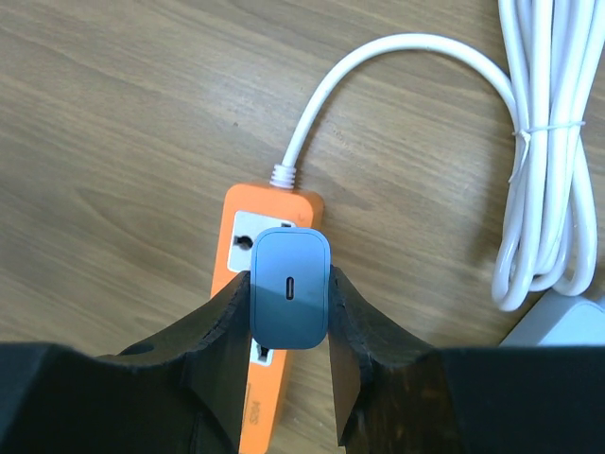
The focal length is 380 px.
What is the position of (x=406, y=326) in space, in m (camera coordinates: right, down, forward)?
(0.060, 0.057, 0.220)

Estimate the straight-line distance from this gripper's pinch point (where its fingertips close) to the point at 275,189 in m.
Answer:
0.061

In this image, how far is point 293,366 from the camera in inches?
9.36

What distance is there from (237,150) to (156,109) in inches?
2.31

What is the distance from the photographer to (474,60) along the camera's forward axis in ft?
0.600

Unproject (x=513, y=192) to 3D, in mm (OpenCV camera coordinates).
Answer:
(103, -18, 183)

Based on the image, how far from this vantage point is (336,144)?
0.212m

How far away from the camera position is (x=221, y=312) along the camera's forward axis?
0.100 meters

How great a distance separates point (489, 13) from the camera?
187 millimetres

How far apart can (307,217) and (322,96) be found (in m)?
0.066

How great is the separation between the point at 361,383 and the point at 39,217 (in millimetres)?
277

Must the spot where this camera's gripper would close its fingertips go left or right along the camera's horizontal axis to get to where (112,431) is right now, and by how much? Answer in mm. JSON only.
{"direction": "left", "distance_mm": 19}

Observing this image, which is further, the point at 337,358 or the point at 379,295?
the point at 379,295

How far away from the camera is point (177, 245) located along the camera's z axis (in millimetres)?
241

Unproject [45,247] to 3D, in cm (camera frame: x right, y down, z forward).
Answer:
(-18.3, 1.2, 26.1)

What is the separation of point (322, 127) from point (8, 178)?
0.735 feet

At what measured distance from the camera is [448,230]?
20.7cm

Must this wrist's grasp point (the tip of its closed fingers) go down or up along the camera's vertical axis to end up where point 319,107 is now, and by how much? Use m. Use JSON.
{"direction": "up", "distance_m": 0.085}

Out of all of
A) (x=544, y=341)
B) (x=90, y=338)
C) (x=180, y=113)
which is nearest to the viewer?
(x=544, y=341)

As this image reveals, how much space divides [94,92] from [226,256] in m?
0.142

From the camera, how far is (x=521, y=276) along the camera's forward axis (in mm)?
166

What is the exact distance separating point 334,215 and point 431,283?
0.068m

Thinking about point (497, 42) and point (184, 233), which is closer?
point (497, 42)

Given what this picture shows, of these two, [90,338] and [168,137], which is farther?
[90,338]

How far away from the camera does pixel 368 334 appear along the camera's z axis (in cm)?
8.4

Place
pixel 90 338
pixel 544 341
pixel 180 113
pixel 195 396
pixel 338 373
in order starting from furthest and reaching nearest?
pixel 90 338 > pixel 180 113 > pixel 544 341 > pixel 338 373 > pixel 195 396

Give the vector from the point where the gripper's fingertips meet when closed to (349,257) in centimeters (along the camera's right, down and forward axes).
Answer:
(3.2, -0.3, 7.1)
